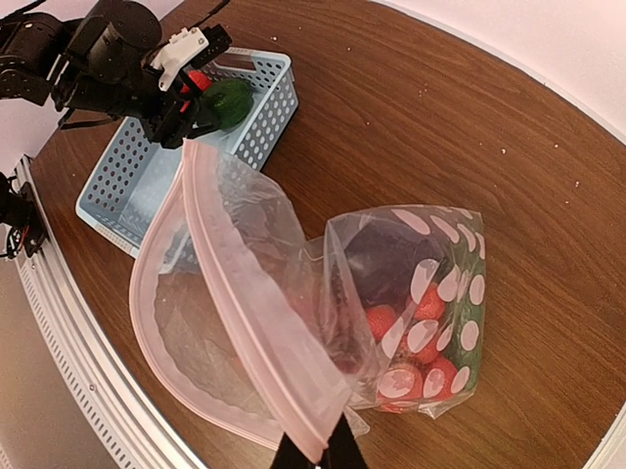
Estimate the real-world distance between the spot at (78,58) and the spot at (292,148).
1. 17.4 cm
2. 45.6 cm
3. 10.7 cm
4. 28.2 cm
4
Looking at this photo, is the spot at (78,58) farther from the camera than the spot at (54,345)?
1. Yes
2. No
2
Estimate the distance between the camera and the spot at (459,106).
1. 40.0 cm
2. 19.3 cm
1
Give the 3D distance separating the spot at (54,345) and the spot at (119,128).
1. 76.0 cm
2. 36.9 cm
2
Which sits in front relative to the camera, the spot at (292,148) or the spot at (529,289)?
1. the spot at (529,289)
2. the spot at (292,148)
1
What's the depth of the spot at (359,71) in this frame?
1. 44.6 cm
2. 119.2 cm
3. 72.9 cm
1
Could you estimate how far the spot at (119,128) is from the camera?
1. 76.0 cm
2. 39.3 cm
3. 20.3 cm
2
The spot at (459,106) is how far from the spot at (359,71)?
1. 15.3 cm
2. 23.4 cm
1
